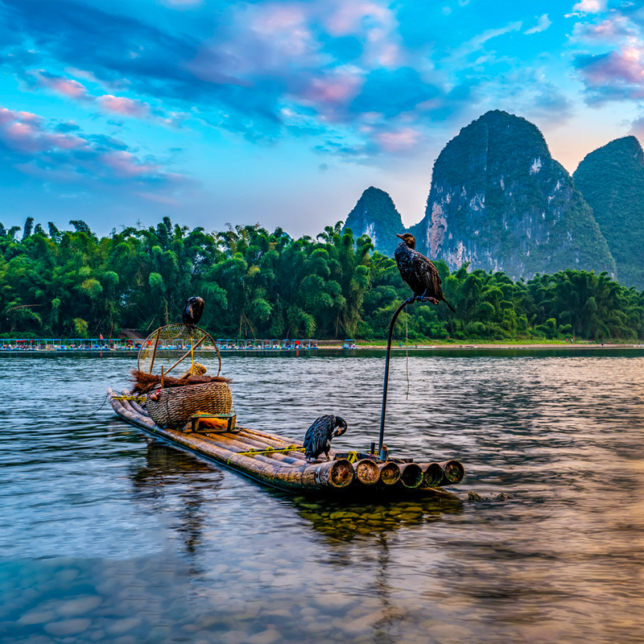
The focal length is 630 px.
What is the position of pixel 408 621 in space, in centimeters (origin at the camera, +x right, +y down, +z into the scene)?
(66, 228, 476)

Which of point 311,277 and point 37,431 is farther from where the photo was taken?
point 311,277

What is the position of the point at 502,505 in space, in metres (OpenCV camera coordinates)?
(2.32, 2.36, 8.02)

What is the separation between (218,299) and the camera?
62156 mm

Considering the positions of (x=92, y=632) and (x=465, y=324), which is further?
(x=465, y=324)

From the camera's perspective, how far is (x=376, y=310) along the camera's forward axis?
73.8m

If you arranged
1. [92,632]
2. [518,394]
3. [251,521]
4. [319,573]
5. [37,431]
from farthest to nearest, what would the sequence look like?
[518,394], [37,431], [251,521], [319,573], [92,632]

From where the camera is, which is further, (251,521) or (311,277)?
(311,277)

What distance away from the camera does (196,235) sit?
2625 inches

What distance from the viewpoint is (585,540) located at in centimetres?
671

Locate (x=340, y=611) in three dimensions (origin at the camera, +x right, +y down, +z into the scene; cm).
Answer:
(15, 228, 493)

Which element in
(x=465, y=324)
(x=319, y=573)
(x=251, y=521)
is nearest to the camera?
(x=319, y=573)

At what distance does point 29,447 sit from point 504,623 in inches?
392

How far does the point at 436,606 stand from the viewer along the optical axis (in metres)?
5.02

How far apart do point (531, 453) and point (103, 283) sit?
174 ft

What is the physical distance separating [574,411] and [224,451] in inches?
476

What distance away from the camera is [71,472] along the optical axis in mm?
9820

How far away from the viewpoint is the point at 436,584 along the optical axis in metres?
5.45

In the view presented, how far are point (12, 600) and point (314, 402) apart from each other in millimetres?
14861

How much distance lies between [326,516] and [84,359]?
131 ft

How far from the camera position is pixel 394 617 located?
4.82 metres

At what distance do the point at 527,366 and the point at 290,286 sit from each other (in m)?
33.2

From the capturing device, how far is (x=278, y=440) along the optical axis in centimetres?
1047
